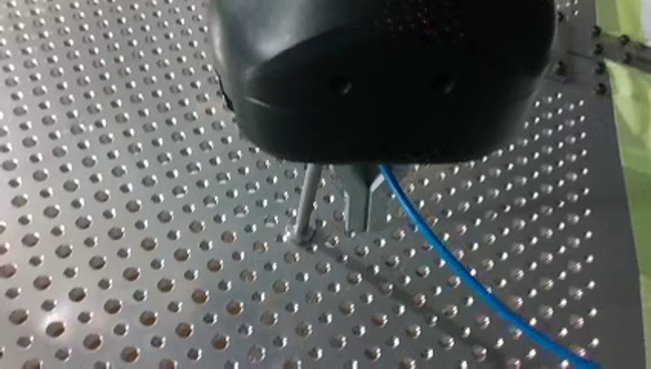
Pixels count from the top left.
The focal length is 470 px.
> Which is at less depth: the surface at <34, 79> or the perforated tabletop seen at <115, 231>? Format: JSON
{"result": "perforated tabletop seen at <115, 231>"}
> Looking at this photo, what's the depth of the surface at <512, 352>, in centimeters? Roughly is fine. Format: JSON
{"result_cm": 27}
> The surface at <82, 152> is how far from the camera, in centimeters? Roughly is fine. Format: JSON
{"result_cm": 30}
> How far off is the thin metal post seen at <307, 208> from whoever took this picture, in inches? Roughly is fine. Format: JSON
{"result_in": 10}
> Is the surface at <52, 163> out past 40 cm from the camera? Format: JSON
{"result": false}
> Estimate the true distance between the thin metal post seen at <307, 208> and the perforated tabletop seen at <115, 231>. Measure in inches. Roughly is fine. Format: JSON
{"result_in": 5}
